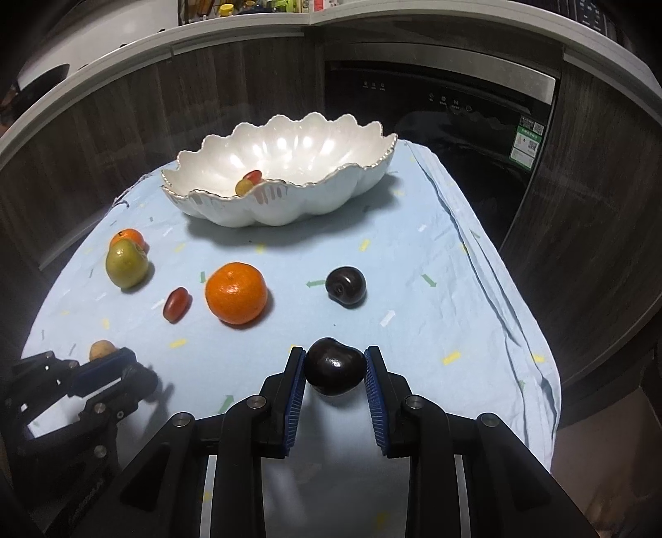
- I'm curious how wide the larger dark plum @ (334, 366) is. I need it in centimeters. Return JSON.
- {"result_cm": 2.7}
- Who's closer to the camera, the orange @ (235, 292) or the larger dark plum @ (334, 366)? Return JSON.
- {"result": "larger dark plum"}
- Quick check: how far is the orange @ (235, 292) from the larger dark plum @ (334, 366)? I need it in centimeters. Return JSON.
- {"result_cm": 8.7}
